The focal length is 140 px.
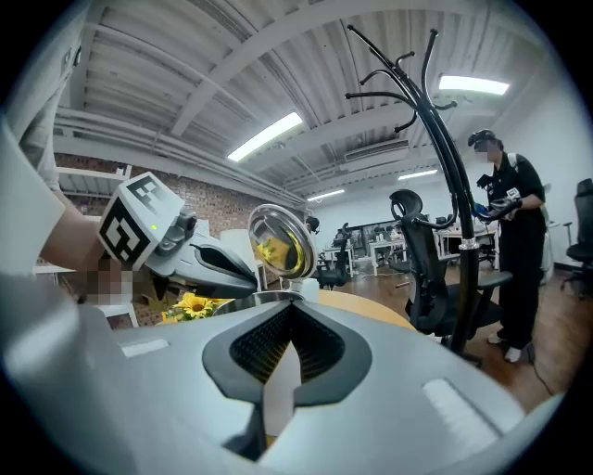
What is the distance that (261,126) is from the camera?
1946 millimetres

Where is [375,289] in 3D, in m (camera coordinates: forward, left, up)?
(2.242, -1.440, -1.047)

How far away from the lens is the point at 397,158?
8.454 ft

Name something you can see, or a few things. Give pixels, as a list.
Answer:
- white strip [277,391]

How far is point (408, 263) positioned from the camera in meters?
1.93

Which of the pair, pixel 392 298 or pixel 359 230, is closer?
pixel 392 298

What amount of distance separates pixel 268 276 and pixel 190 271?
3417 millimetres

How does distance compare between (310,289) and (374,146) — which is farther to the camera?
(374,146)

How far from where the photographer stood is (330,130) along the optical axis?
6.473ft

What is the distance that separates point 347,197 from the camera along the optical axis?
4.48 m

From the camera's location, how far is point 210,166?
210.0 centimetres

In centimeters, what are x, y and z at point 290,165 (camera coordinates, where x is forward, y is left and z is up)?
(327.3, 14.0, 163.9)

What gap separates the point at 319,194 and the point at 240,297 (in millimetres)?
4705

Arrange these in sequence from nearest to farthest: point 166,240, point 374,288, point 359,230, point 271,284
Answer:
point 166,240, point 374,288, point 271,284, point 359,230

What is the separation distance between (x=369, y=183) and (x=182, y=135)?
4.89 metres

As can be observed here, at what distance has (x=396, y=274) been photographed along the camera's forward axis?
2713 mm

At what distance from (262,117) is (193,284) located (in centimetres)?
245.2

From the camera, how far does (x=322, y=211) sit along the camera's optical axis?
15.958 ft
